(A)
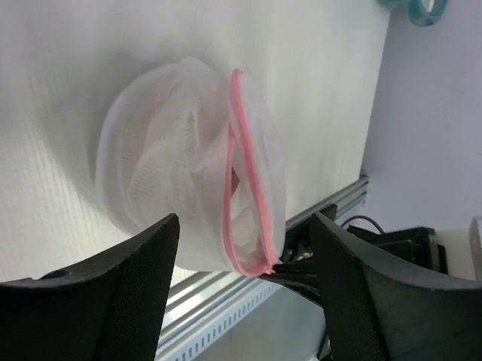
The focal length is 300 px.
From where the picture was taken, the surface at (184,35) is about 0.267 meters away.
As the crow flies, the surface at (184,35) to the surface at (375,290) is 0.268 meters.
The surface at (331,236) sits 0.108 meters from the camera.
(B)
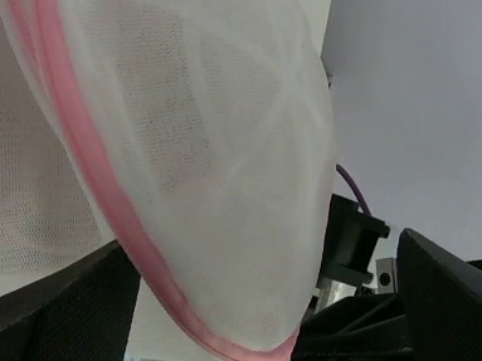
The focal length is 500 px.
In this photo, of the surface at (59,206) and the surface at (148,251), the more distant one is the surface at (59,206).
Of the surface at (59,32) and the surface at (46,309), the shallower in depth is the surface at (46,309).
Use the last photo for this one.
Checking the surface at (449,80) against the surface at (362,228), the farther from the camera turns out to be the surface at (449,80).
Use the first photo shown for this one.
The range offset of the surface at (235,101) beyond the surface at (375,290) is 0.105 meters.
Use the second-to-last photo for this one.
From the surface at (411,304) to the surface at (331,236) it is 0.053 meters.
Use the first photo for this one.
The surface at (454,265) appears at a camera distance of 0.184 meters.
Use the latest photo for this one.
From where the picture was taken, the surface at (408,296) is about 0.130 meters away.
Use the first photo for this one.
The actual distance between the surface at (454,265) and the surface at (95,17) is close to 0.295 meters.
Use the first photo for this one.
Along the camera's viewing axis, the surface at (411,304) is 0.055 meters out.
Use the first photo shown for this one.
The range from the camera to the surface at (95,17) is 0.210 meters.
